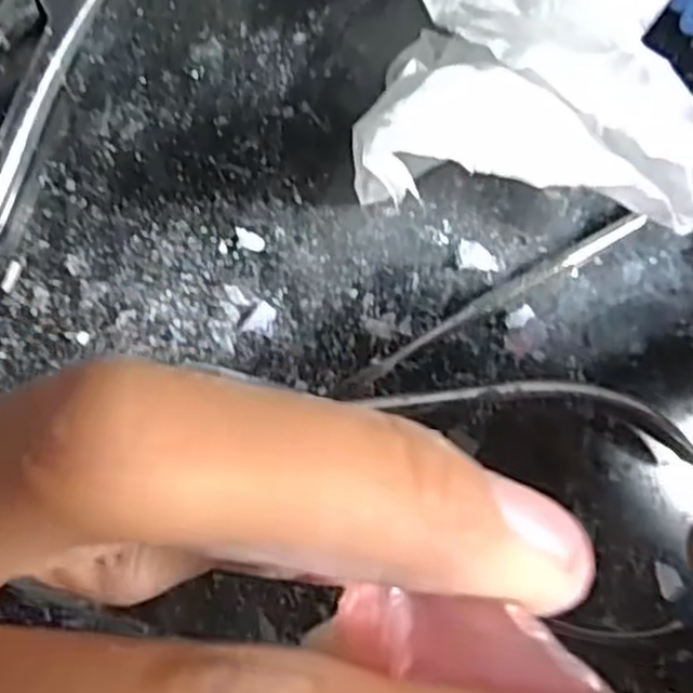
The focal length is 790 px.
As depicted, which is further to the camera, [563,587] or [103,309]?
[103,309]

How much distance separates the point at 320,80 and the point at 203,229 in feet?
0.17

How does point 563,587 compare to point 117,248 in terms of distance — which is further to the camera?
point 117,248

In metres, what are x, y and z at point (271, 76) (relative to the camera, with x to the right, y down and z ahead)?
(-0.020, -0.073, 0.203)

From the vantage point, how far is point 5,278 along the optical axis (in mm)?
187

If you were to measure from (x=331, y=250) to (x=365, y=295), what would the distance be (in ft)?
0.05

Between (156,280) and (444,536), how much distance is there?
0.465 feet

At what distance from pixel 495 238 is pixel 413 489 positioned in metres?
0.15

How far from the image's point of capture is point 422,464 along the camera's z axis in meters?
0.07

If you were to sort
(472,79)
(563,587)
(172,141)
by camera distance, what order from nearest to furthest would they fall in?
(563,587) → (472,79) → (172,141)

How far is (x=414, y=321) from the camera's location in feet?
0.67

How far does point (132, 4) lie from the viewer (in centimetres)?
19.8

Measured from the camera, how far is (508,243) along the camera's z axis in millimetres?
211

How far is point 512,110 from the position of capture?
0.572ft

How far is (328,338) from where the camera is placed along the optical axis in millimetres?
201

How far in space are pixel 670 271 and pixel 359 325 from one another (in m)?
0.08

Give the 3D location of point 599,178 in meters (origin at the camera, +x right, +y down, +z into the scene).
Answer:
(0.051, -0.036, 0.170)

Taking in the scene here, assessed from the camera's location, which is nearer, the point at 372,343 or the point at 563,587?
the point at 563,587

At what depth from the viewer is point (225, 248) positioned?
7.77 inches

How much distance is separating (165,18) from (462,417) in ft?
0.42

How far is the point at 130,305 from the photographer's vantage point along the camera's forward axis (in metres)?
0.19

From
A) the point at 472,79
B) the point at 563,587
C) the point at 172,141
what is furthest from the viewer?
the point at 172,141

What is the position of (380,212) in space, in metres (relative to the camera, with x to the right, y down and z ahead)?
(0.008, -0.036, 0.205)
